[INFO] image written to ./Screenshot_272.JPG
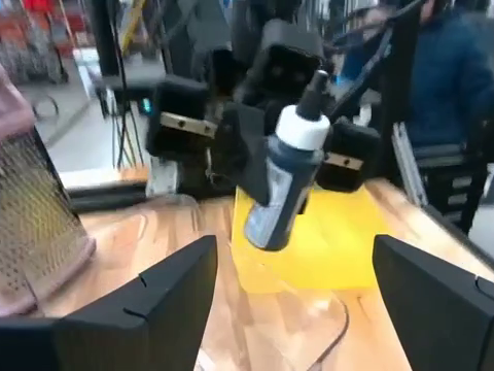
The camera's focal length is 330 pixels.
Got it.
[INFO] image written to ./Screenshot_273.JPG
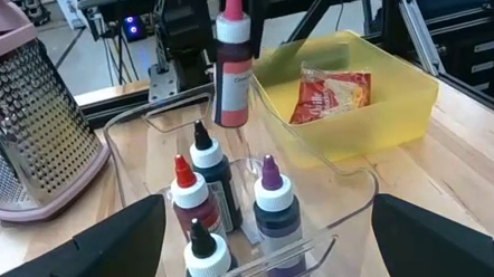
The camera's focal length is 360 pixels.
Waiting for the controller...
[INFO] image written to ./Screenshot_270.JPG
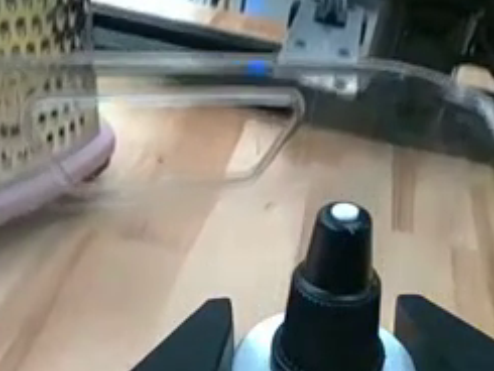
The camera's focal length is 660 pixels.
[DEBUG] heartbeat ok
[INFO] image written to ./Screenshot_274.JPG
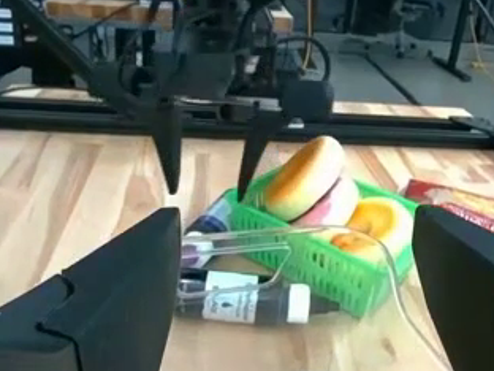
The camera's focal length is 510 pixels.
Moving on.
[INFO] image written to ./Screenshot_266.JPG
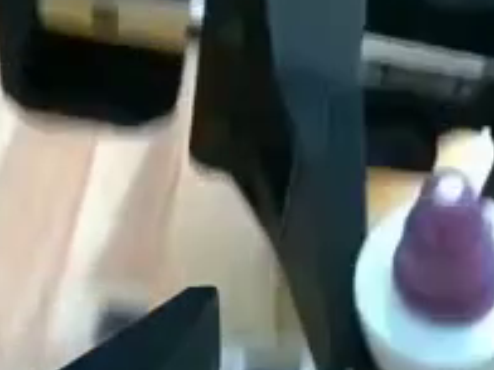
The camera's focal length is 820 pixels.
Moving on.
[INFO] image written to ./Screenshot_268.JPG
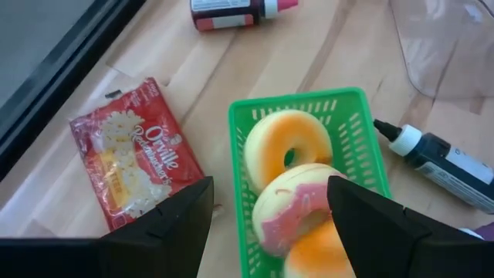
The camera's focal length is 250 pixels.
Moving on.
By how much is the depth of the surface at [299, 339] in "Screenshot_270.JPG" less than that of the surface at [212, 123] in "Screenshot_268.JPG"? 17.9 centimeters.
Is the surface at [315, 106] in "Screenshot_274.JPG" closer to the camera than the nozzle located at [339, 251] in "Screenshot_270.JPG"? No.
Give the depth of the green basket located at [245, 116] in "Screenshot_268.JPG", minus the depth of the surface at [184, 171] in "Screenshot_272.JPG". -38.2 centimeters.
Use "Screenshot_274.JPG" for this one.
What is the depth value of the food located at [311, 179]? ~41.6 centimeters.
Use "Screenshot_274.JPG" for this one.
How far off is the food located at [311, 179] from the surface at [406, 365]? ~15.1 centimeters.
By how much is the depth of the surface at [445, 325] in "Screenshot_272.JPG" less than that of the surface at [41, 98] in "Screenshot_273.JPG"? 33.6 centimeters.
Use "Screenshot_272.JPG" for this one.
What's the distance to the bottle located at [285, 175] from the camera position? ~18.5 centimeters.
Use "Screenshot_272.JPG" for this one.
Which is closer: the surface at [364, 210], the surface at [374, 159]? The surface at [374, 159].
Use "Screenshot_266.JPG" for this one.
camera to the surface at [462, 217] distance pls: ~9.9 centimeters.
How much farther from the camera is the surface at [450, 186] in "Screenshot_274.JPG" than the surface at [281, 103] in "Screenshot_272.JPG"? 33.8 centimeters.
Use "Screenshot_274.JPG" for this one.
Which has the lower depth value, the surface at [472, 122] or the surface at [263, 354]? The surface at [263, 354].
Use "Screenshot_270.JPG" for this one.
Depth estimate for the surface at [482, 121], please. ~38.6 centimeters.
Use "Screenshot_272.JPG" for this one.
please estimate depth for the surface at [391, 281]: ~9.2 centimeters.
